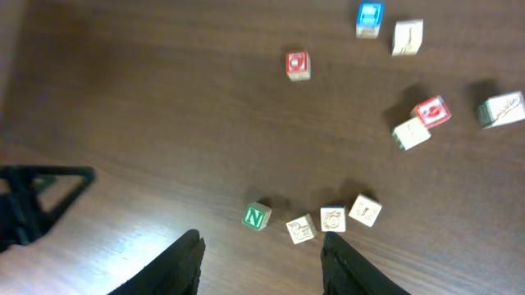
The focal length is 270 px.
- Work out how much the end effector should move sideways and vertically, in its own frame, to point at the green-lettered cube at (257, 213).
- 0.5 cm to the left and 17.5 cm down
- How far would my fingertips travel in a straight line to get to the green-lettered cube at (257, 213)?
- Around 29.4 cm
